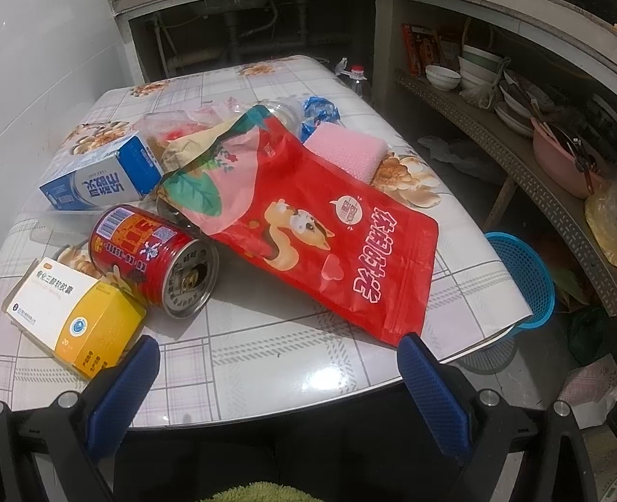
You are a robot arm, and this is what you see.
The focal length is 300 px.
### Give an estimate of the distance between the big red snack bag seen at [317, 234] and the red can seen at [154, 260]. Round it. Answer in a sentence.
That's roughly 12cm.

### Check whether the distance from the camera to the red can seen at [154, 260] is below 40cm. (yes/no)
yes

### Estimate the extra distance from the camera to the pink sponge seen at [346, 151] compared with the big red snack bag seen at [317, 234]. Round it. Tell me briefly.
7cm, approximately.

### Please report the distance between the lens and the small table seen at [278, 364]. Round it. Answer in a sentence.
I'd say 19cm.

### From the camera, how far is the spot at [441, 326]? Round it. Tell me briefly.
Close to 20cm.

